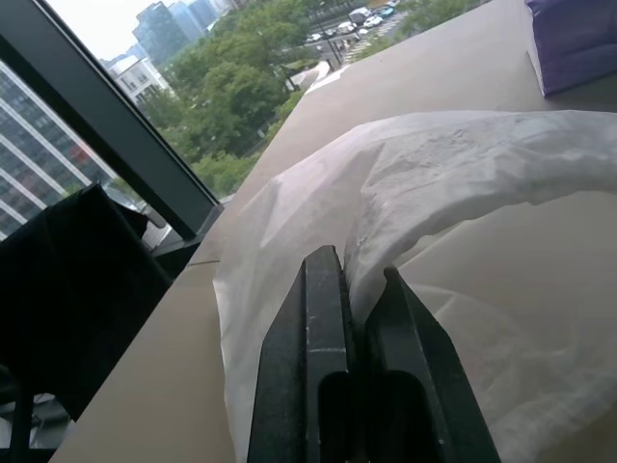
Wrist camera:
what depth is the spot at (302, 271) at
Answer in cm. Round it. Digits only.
8
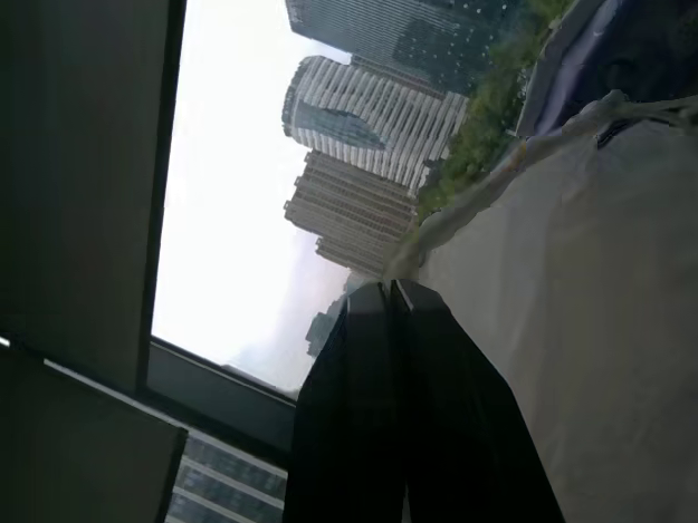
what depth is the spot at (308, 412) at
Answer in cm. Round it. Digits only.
6
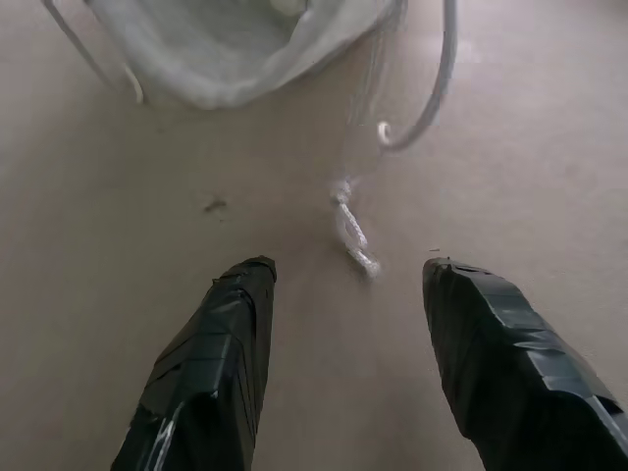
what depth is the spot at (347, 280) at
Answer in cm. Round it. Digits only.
11
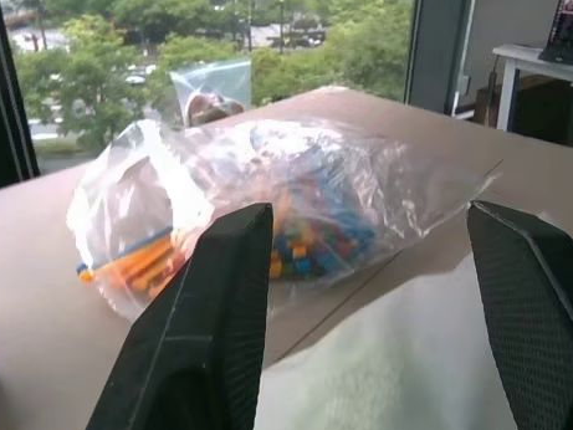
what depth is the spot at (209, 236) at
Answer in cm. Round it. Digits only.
8
